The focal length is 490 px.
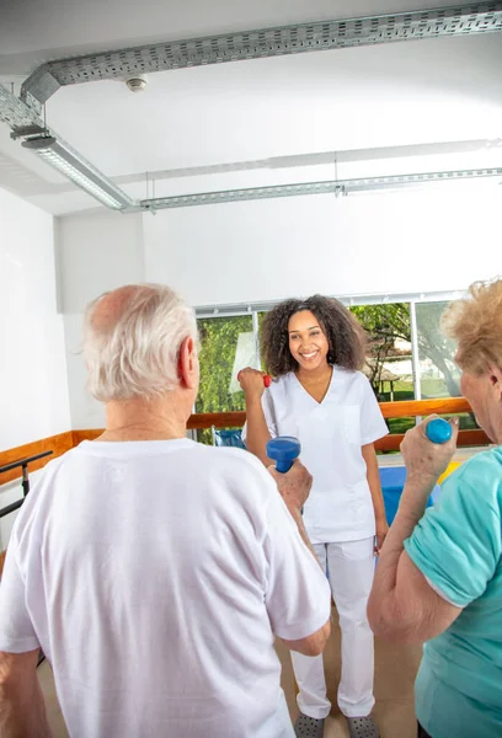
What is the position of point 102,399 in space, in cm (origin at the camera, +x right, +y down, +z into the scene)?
(-25, 5, 83)

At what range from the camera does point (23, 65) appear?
2471 mm

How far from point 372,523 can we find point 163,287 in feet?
4.56

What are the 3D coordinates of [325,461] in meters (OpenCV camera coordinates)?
(0.29, 0.36, 1.88)

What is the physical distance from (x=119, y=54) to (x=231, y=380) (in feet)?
10.8

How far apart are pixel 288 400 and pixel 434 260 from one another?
317 centimetres

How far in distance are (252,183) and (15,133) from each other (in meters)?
2.14

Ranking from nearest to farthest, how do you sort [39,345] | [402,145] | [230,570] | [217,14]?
[230,570] → [217,14] → [402,145] → [39,345]

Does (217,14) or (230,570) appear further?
(217,14)

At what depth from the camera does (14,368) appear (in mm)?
3994

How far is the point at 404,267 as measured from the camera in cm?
452

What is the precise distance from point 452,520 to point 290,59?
100.0 inches

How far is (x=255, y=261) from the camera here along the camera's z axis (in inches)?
181

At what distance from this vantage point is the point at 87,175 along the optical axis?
10.6 ft

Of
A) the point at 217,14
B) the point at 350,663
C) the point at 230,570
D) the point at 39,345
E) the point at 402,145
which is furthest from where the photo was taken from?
the point at 39,345

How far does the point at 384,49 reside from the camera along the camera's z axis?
2.47 metres

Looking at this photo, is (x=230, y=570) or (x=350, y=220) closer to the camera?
(x=230, y=570)

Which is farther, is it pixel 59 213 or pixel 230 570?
pixel 59 213

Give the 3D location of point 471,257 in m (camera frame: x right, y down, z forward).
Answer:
(2.04, -1.03, 4.49)

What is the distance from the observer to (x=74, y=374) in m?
4.84

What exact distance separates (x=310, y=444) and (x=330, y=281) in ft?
9.61

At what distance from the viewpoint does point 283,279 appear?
459 cm

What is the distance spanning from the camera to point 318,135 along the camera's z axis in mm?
3434
